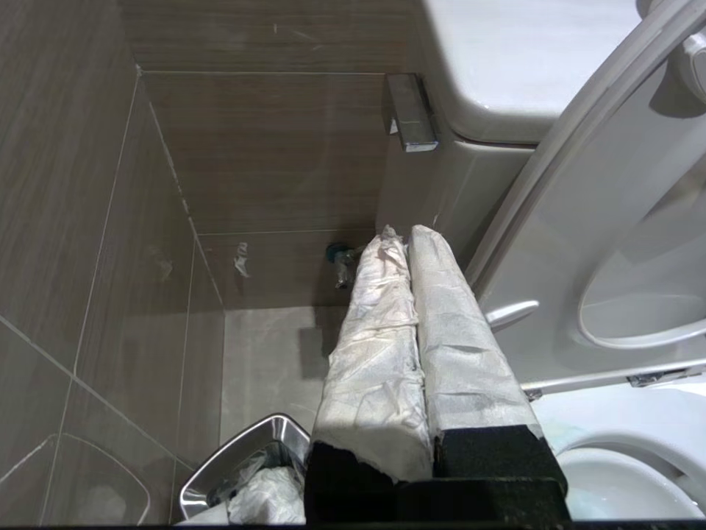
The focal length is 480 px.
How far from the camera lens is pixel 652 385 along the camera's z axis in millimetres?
561

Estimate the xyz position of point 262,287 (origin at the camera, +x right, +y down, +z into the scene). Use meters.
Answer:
(-0.183, 0.046, 0.982)

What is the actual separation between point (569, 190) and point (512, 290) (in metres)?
0.096

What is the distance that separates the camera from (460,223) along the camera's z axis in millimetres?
361

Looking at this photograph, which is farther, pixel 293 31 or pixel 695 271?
pixel 293 31

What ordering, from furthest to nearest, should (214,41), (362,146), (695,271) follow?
(362,146) > (214,41) > (695,271)

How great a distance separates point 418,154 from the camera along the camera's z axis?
0.374 m

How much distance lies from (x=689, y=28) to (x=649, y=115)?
0.148 feet

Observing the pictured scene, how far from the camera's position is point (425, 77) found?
0.358 metres

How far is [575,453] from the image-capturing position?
60.4 centimetres

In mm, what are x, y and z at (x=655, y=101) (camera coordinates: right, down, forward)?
(162, -87, 252)

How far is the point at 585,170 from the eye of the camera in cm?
28.2

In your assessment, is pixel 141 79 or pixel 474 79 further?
pixel 141 79

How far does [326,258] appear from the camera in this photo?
0.919 m

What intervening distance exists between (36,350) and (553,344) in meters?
0.407

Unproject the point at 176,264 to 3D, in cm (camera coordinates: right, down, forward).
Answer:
(-24.7, 0.0, 67.4)

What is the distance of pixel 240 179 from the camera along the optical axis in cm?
71.2

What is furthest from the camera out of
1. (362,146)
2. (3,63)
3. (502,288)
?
(362,146)

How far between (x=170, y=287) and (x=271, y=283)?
33.7cm

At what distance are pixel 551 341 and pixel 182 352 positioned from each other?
50.2 centimetres

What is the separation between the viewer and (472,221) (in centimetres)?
35.9

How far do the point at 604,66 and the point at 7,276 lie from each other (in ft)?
1.158

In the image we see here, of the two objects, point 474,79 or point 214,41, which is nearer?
point 474,79
